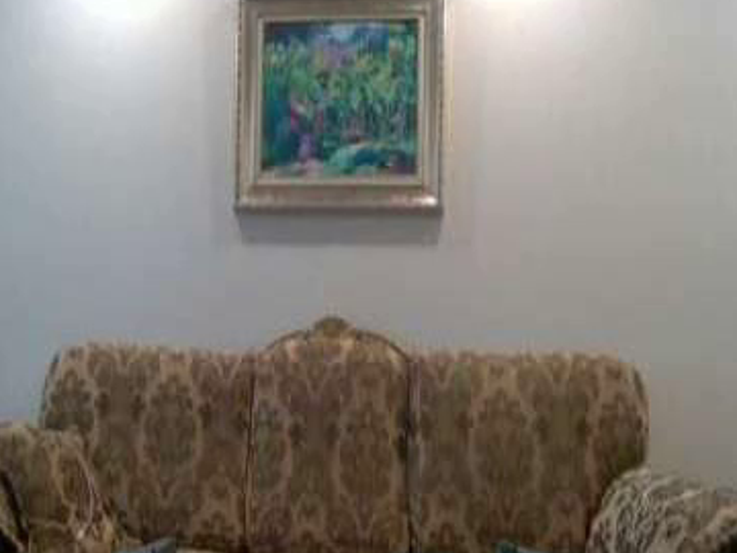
How far from the camera would you say the point at (291, 238) is in meters?
Answer:
2.53 m
From this vantage point, how far off is the point at (498, 150) in meters?
Answer:
2.56 m
Estimate the distance from the camera to the point at (158, 46). In meters, please.
Answer:
2.60 m
whether the point at (473, 410) is farther from the viewer than the point at (97, 15)
Answer:
nope
Compute the depth of the point at (304, 369) in camera coordinates. In meters, please.
Answer:
2.21 m
I'd like the distance from the camera to the point at (127, 330). In meters, please.
Answer:
2.49 m
